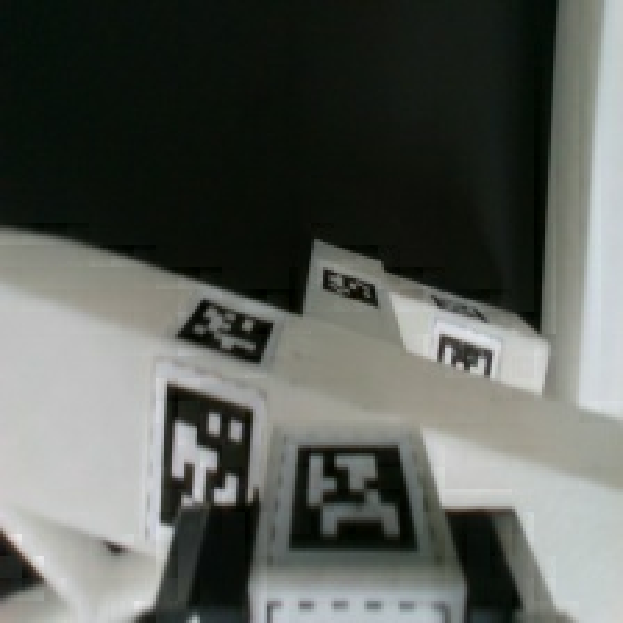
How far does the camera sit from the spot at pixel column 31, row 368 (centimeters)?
9.8
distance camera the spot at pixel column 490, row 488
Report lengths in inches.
4.0
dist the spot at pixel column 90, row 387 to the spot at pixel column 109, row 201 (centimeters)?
11.5
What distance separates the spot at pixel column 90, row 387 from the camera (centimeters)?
9.5
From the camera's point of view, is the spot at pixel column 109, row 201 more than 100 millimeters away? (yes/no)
yes
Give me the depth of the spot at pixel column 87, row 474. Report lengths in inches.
3.9
